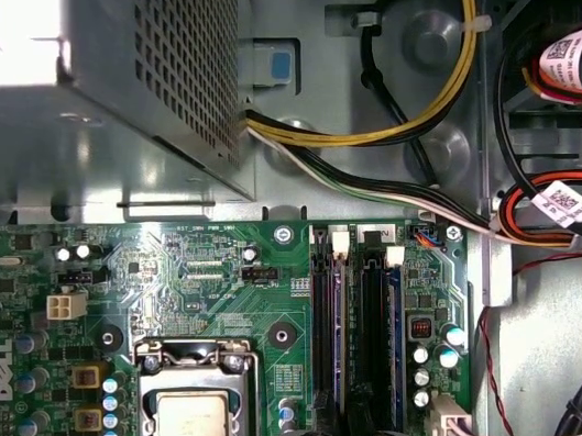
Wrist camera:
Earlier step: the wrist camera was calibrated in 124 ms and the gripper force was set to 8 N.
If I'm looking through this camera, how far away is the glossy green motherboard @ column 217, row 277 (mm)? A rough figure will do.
188
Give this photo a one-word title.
Motherboard
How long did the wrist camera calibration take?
124 ms
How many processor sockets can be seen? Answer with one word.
One
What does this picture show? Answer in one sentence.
It shows the inside of an open metal computer case, with a green motherboard, a perforated metal box and several bundles of coloured cables.
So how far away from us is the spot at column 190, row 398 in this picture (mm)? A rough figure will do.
179
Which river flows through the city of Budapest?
The Danube
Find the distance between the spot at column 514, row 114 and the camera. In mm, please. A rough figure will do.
191
